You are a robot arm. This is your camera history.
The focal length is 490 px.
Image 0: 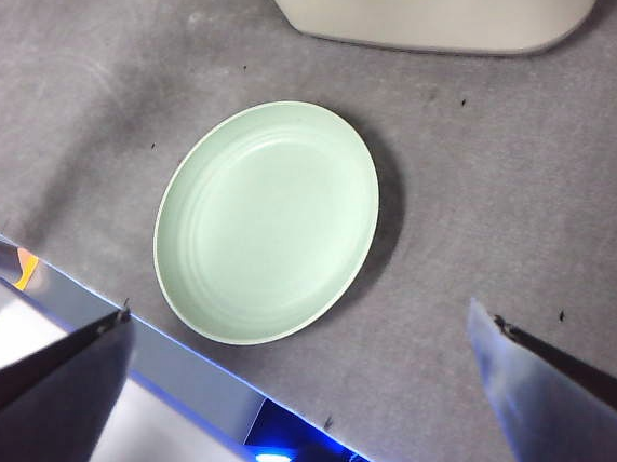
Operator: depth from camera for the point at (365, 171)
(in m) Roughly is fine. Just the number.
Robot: 0.36
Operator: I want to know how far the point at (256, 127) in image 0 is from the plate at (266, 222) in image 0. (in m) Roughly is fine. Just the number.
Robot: 0.08
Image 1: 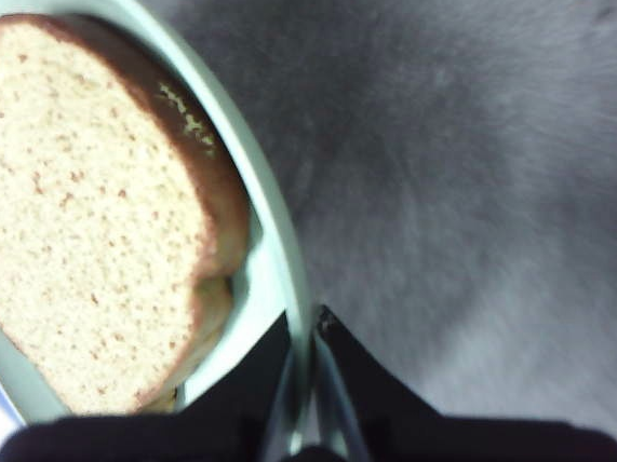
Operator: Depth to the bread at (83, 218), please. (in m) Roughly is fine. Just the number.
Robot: 0.16
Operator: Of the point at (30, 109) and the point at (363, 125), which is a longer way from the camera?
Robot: point at (363, 125)
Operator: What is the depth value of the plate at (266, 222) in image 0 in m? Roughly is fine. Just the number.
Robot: 0.40
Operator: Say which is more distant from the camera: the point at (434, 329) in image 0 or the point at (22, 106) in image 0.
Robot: point at (22, 106) in image 0
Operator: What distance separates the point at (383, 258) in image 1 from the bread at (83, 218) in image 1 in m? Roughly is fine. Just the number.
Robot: 0.11
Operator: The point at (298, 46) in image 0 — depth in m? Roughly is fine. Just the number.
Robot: 0.45
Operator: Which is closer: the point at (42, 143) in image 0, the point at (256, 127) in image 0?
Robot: point at (256, 127) in image 0
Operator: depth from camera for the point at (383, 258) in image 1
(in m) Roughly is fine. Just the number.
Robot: 0.19
